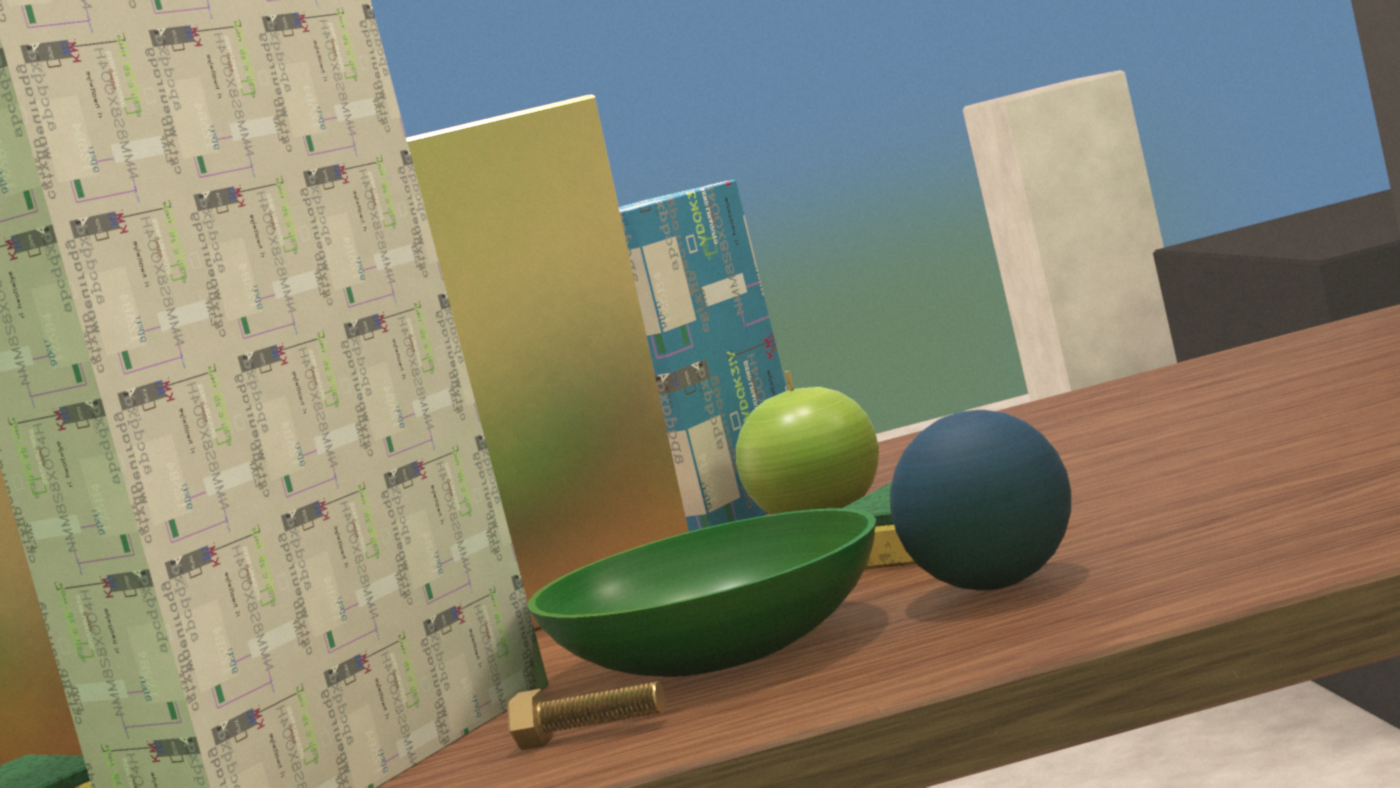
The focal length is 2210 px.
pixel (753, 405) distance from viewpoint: 45.9 in
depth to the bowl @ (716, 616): 31.9 in
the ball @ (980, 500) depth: 32.9 in
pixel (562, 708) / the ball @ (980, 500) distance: 6.9 in
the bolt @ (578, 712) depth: 31.4 in
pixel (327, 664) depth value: 31.1 in
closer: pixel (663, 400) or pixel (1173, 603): pixel (1173, 603)
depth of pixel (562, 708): 31.5 in
